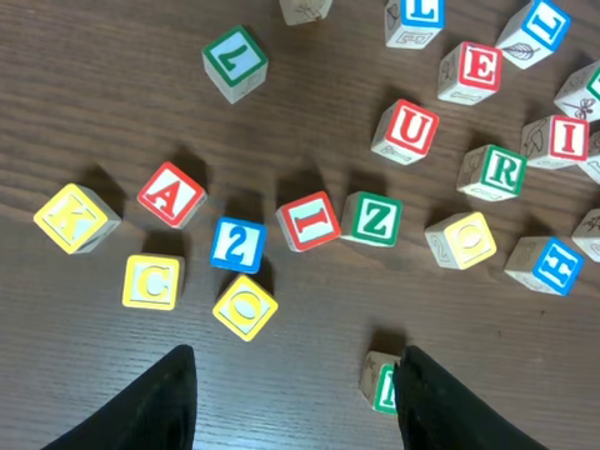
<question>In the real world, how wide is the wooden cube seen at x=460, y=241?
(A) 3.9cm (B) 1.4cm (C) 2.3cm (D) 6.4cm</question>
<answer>(A) 3.9cm</answer>
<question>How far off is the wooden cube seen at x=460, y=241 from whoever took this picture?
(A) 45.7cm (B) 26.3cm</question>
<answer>(B) 26.3cm</answer>
